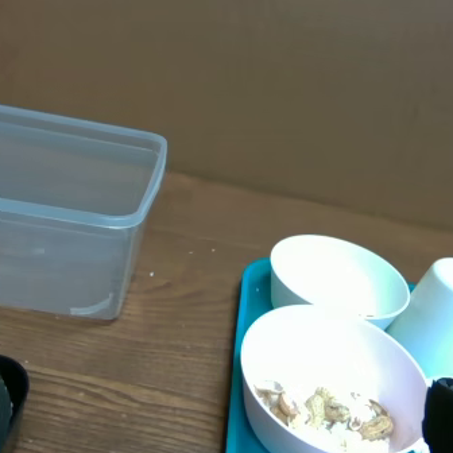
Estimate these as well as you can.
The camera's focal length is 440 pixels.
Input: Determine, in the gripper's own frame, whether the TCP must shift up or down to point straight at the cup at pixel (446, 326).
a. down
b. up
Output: a. down
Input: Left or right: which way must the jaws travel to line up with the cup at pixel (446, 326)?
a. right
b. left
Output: a. right
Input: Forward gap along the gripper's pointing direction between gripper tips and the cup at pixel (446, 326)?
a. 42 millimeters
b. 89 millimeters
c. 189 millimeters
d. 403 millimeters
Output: c. 189 millimeters
